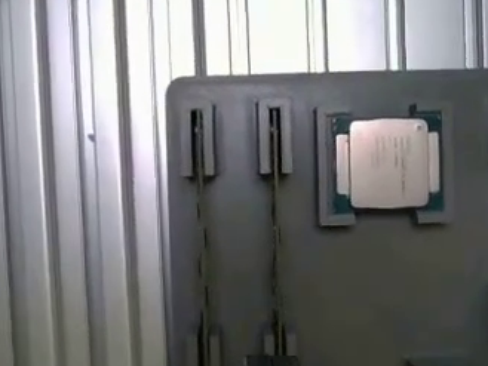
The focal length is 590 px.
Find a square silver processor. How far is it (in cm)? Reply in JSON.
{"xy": [390, 175], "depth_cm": 27.6}
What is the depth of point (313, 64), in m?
0.30
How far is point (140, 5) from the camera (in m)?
0.30
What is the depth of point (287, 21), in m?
0.29
